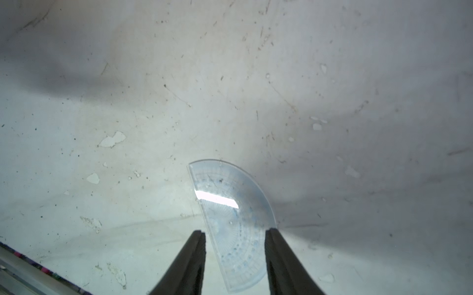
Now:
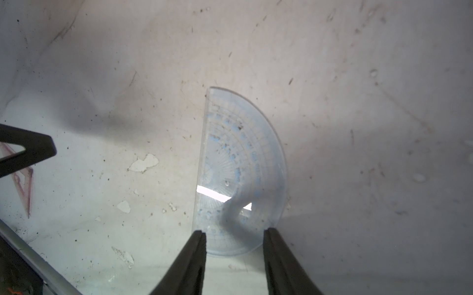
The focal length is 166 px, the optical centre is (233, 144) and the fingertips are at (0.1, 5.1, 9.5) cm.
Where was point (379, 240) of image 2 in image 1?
[272, 181]
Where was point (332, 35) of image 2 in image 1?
[245, 50]
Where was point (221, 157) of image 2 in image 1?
[176, 132]
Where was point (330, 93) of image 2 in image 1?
[244, 87]
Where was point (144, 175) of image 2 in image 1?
[113, 150]
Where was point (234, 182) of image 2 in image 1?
[185, 151]
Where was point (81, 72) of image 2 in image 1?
[54, 58]
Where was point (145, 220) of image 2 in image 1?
[113, 188]
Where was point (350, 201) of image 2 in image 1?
[257, 157]
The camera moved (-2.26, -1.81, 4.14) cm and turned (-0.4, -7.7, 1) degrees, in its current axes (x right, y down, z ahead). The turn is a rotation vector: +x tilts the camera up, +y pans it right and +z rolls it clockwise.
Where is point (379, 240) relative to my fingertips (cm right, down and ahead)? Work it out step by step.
Same point in image 1: (272, 181)
Lens distortion: small
Corrected for the turn = (272, 181) rotated by (0.4, 7.7, -1) degrees = (297, 180)
Shift in x = 297 - 379 = -82 px
Pixels from centre = 297 - 233 = 64 px
Depth = (focal length · move right - pixels from centre · move ahead) / shift = (166 · (-2.26) - 64 · 4.14) / (-82) = (-375.16 - 264.96) / (-82) = -640.12 / (-82) = 7.8 cm
Right of the camera ≈ 6.9 cm
Down from the camera ≈ 4.3 cm
From the fingertips = (right, down, depth) - fingertips = (6.9, 4.3, 7.8) - (0.1, 5.1, 9.5) = (6.8, -0.8, -1.7) cm
Between the fingers? no
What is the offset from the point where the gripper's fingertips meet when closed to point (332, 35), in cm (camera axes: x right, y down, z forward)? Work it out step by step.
Same point in image 1: (245, 50)
Lens distortion: small
Corrected for the turn = (245, 50) rotated by (0.4, 7.7, -1) degrees = (266, 46)
Shift in x = 266 - 332 = -66 px
Pixels from centre = 266 - 233 = 33 px
Depth = (focal length · move right - pixels from centre · move ahead) / shift = (166 · (-2.26) - 33 · 4.14) / (-66) = (-375.16 - 136.62) / (-66) = -511.78 / (-66) = 7.8 cm
Right of the camera ≈ 4.6 cm
Down from the camera ≈ -4.7 cm
From the fingertips = (right, down, depth) - fingertips = (4.6, -4.7, 7.8) - (0.1, 5.1, 9.5) = (4.5, -9.8, -1.7) cm
Between the fingers? no
